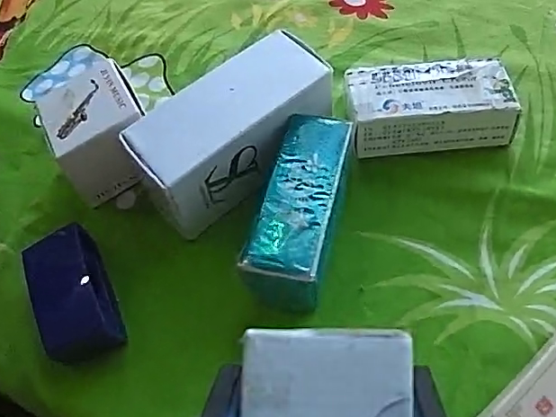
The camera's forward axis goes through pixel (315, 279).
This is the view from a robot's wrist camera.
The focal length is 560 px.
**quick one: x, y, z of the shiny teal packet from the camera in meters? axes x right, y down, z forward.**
-0.014, 0.007, 0.186

